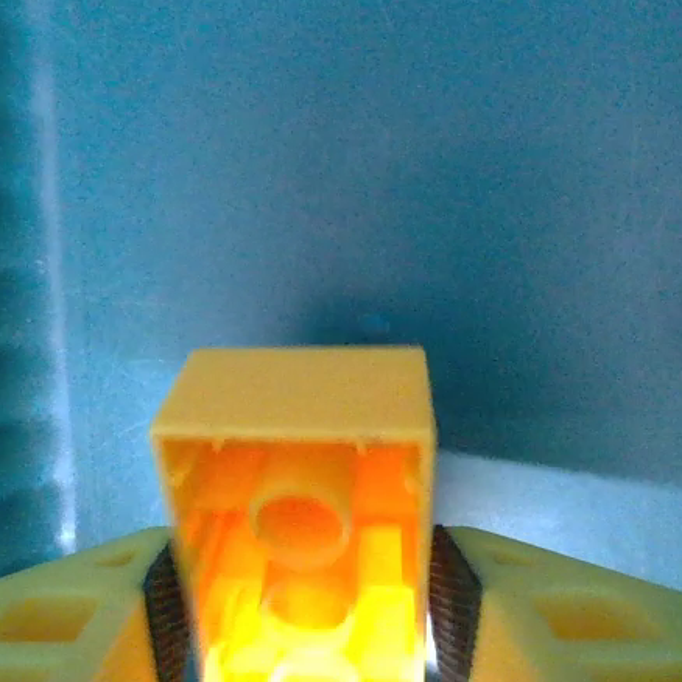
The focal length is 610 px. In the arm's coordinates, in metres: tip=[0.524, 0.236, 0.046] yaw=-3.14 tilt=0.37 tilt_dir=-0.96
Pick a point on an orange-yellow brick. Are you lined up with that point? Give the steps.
Orange-yellow brick: at (299, 418)
Where the gripper would land: (310, 556)
Offset right in the picture ≈ 0.002 m
Offset up in the picture ≈ 0.027 m
Picture right, in the arm's axes = (cos(yaw), sin(yaw)) = (cos(-3.14), sin(-3.14)) = (-1.000, -0.002)
Picture up, in the arm's axes = (-sin(yaw), cos(yaw)) = (0.002, -1.000)
Move = offset right × picture right + offset up × picture up = 0.002 × (-1.000, -0.002) + 0.027 × (0.002, -1.000) = (-0.002, -0.027) m
Goal = tip + move = (0.524, 0.236) + (-0.002, -0.027) = (0.522, 0.209) m
Distance to move = √((-0.002)² + (-0.027)²) = 0.027 m
Lined up (within 0.02 m)? 0.027 ≥ 0.02, so no
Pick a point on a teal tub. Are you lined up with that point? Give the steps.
Teal tub: at (455, 153)
Where the gripper would land: (310, 556)
Offset right in the picture ≈ 0.020 m
Offset up in the picture ≈ 0.062 m
Picture right, in the arm's axes = (cos(yaw), sin(yaw)) = (cos(-3.14), sin(-3.14)) = (-1.000, -0.002)
Picture up, in the arm's axes = (-sin(yaw), cos(yaw)) = (0.002, -1.000)
Move = offset right × picture right + offset up × picture up = 0.020 × (-1.000, -0.002) + 0.062 × (0.002, -1.000) = (-0.020, -0.062) m
Goal = tip + move = (0.524, 0.236) + (-0.020, -0.062) = (0.504, 0.174) m
Distance to move = √((-0.020)² + (-0.062)²) = 0.065 m
Lined up (within 0.02 m)? 0.065 ≥ 0.02, so no
